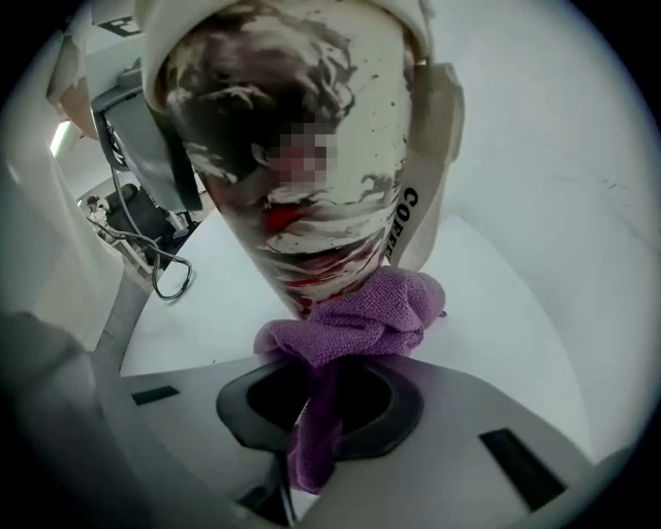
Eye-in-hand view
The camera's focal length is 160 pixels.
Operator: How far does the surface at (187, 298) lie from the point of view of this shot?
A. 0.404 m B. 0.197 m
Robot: B
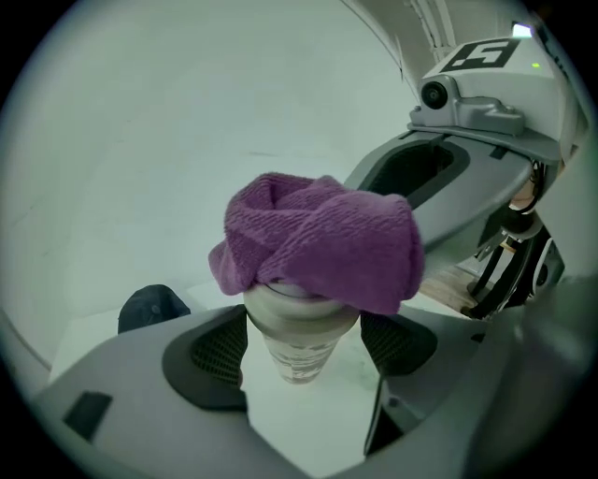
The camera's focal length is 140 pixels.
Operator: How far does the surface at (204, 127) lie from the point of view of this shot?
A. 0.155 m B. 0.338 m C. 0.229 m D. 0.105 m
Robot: C
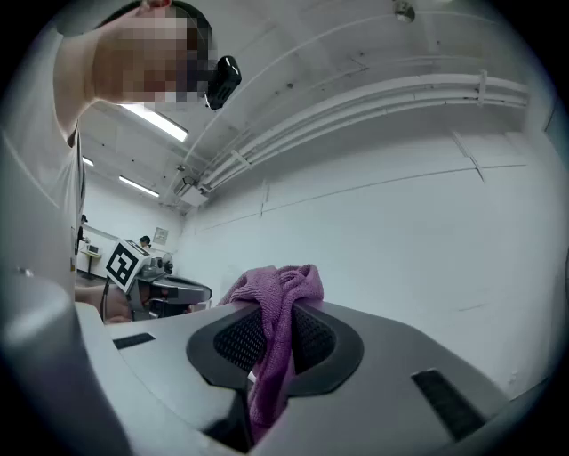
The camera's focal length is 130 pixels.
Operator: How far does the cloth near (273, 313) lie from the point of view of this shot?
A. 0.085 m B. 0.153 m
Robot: A
